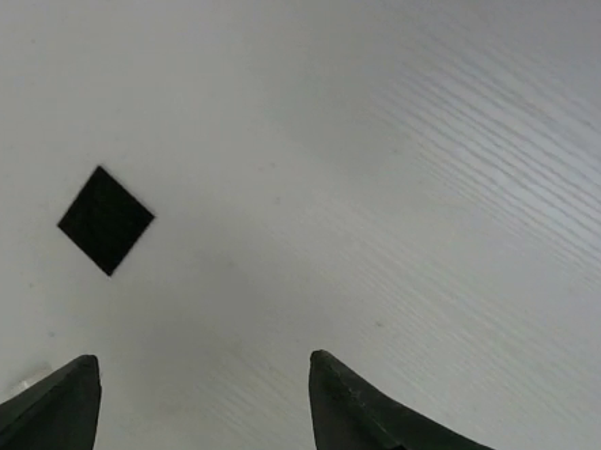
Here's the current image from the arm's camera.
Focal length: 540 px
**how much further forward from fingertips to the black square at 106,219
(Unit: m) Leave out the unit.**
0.162

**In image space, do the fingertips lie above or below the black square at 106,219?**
below

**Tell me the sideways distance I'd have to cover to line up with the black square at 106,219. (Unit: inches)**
left by 2.5

